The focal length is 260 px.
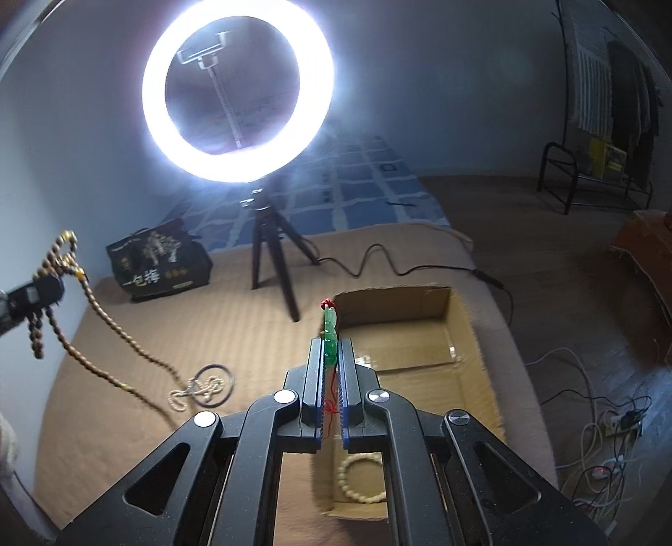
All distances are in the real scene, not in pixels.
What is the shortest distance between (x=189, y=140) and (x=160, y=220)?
0.830 metres

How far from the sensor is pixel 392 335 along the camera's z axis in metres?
0.336

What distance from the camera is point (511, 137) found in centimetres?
122.9

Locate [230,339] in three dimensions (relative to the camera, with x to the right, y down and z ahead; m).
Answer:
(-0.160, 0.097, 0.383)

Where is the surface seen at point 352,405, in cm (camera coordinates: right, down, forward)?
(0.7, 4.0, 7.5)

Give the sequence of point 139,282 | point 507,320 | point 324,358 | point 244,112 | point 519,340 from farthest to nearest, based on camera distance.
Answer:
1. point 507,320
2. point 519,340
3. point 139,282
4. point 244,112
5. point 324,358

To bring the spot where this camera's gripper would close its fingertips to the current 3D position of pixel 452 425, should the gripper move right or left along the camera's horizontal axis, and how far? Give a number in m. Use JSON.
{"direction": "right", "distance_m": 0.034}

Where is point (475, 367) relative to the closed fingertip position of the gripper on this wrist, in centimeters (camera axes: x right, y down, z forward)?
(15.7, 6.0, 11.1)

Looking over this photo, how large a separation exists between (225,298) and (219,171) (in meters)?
0.244

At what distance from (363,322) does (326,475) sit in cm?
21.0

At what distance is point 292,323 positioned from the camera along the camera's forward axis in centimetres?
39.5

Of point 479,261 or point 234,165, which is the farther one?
point 479,261

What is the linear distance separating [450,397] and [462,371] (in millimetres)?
34

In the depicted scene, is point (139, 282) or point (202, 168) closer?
point (202, 168)

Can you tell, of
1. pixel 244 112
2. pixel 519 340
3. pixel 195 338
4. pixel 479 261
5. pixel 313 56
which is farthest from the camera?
pixel 479 261

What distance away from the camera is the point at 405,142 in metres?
1.377

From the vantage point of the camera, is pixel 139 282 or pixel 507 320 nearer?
pixel 139 282

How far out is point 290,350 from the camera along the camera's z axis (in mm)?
358

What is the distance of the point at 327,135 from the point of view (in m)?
0.955

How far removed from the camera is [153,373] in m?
0.345

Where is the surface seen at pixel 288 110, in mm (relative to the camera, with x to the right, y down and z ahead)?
(-46, -185, 237)

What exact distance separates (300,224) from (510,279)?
30.20 inches

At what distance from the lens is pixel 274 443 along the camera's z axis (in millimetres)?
59

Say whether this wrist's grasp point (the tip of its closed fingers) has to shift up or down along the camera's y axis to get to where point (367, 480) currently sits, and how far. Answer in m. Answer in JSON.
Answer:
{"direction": "down", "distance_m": 0.171}

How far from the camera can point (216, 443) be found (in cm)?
6.0

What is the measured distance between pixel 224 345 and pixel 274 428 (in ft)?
1.155

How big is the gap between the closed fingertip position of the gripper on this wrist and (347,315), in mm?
223
